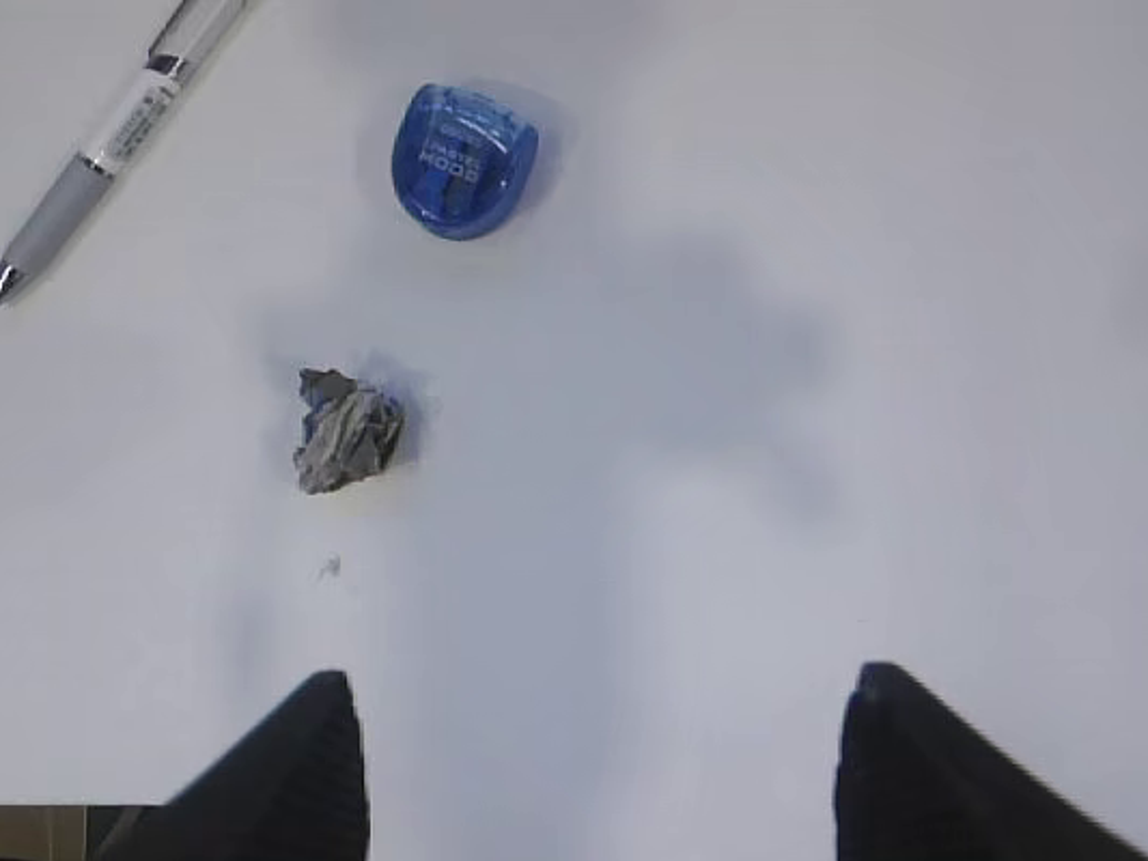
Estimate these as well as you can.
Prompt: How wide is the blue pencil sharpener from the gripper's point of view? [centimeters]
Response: 4

